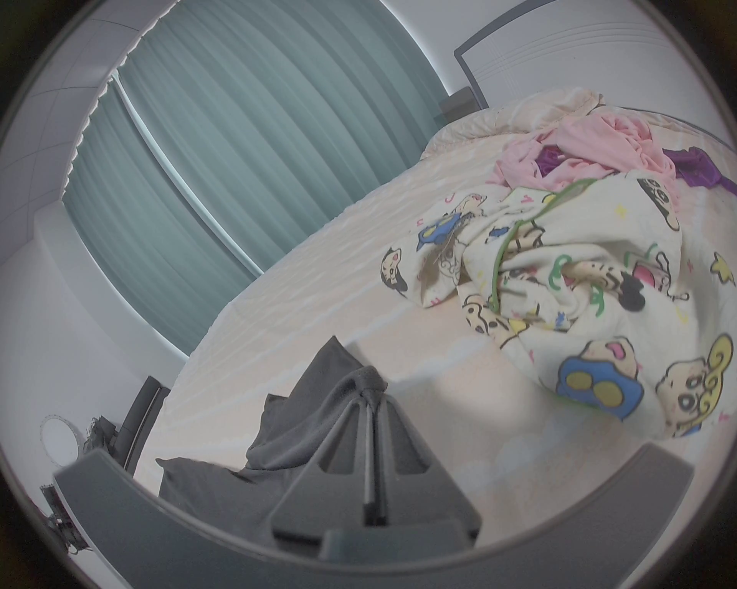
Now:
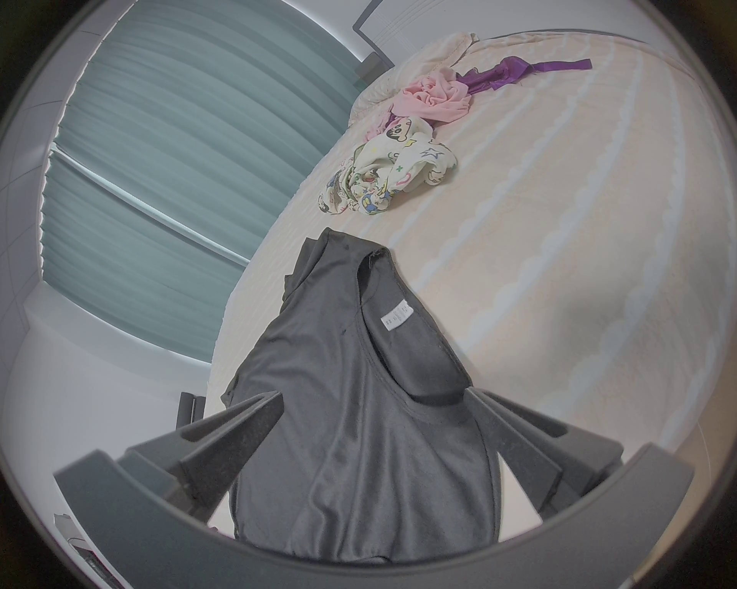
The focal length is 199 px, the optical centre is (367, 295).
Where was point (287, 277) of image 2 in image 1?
[270, 406]
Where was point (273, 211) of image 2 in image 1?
[305, 227]
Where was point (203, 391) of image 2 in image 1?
[171, 383]
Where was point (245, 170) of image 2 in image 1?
[289, 171]
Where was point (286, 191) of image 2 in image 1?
[327, 210]
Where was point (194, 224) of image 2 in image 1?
[217, 211]
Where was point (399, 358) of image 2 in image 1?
out of view
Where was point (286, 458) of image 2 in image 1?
out of view
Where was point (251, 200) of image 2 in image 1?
[285, 206]
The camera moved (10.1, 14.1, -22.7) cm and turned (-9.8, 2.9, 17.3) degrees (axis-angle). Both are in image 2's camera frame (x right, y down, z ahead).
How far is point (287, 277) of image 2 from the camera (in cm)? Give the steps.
In image 1: (270, 406)
Lens distortion: too large to triangulate
Estimated depth ≈ 40.7 cm
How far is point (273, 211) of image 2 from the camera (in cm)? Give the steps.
In image 1: (305, 227)
Lens distortion: too large to triangulate
Estimated depth ≈ 139.9 cm
